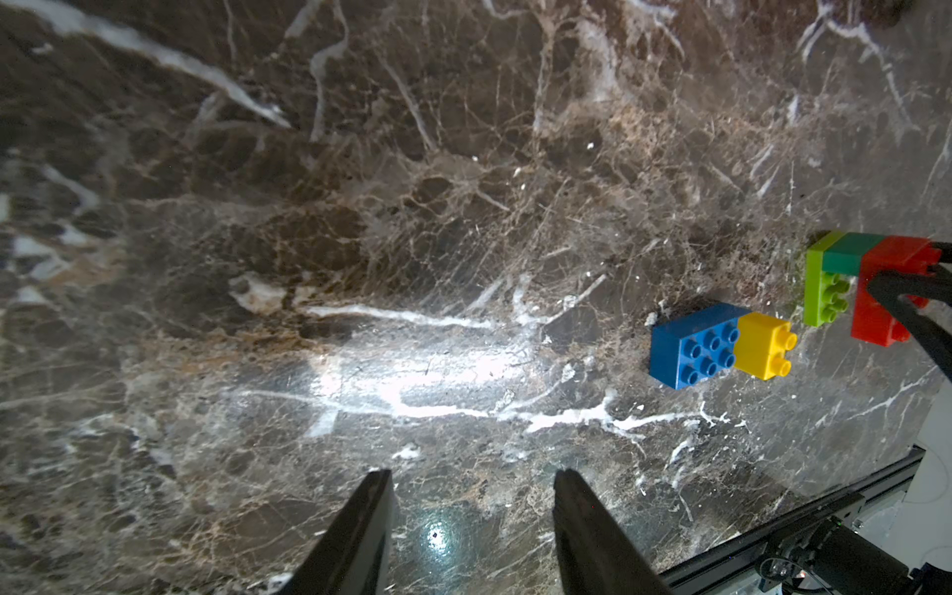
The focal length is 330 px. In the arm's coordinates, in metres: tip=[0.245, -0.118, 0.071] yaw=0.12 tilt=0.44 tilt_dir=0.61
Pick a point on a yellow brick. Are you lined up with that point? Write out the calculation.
Yellow brick: pixel (763, 345)
Going straight down, the gripper lands at: (418, 381)
Offset right in the picture ≈ 0.193 m
Offset up in the picture ≈ -0.001 m
Picture right, in the arm's axes = (cos(yaw), sin(yaw)) = (cos(0.12), sin(0.12)) = (0.993, 0.120)
Picture up, in the arm's axes = (-sin(yaw), cos(yaw)) = (-0.120, 0.993)
Move = offset right × picture right + offset up × picture up = 0.193 × (0.993, 0.120) + (-0.001) × (-0.120, 0.993) = (0.192, 0.022) m
New position = tip + move = (0.245, -0.118) + (0.192, 0.022) = (0.437, -0.096) m
Distance to move = √(0.192² + 0.022²) = 0.193 m
Lined up (within 0.02 m)? 0.193 ≥ 0.02, so no
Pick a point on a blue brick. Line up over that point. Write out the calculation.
Blue brick: pixel (690, 345)
Going straight down, the gripper lands at: (418, 381)
Offset right in the picture ≈ 0.150 m
Offset up in the picture ≈ 0.000 m
Picture right, in the arm's axes = (cos(yaw), sin(yaw)) = (cos(0.12), sin(0.12)) = (0.993, 0.120)
Picture up, in the arm's axes = (-sin(yaw), cos(yaw)) = (-0.120, 0.993)
Move = offset right × picture right + offset up × picture up = 0.150 × (0.993, 0.120) + 0.000 × (-0.120, 0.993) = (0.149, 0.018) m
New position = tip + move = (0.245, -0.118) + (0.149, 0.018) = (0.394, -0.100) m
Distance to move = √(0.149² + 0.018²) = 0.150 m
Lined up before moving (within 0.02 m)? 0.150 ≥ 0.02, so no
